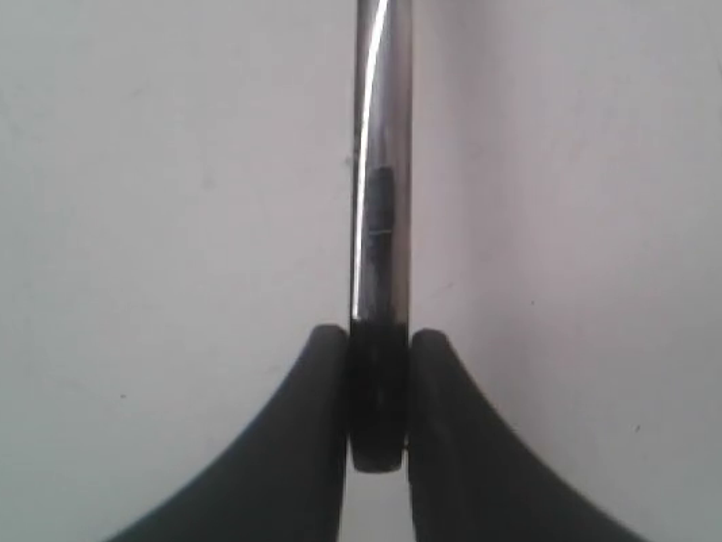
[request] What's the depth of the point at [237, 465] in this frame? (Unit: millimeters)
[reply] 83
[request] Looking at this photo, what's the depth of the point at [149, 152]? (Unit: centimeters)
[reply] 16.9
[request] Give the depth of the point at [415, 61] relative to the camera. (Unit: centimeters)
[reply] 15.9
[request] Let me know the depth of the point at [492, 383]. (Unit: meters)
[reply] 0.176
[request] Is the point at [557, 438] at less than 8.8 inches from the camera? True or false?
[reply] true
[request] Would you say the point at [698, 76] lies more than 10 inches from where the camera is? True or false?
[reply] false
